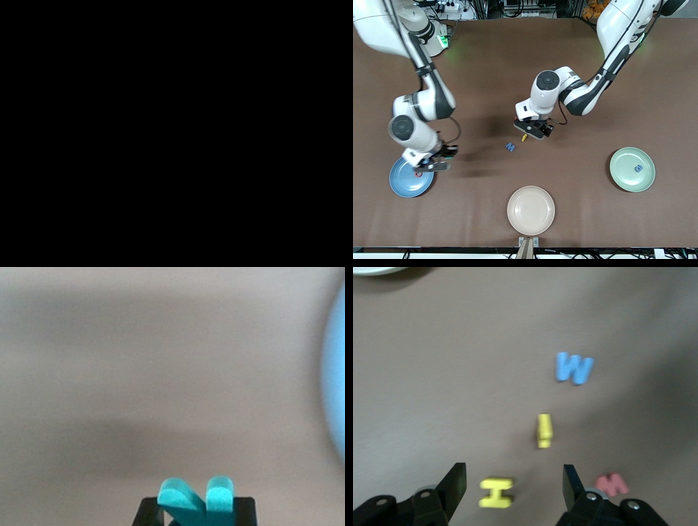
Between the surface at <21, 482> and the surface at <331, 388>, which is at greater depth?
surface at <21, 482>

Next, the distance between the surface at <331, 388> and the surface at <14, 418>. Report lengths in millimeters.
180

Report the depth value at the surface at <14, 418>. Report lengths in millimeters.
268

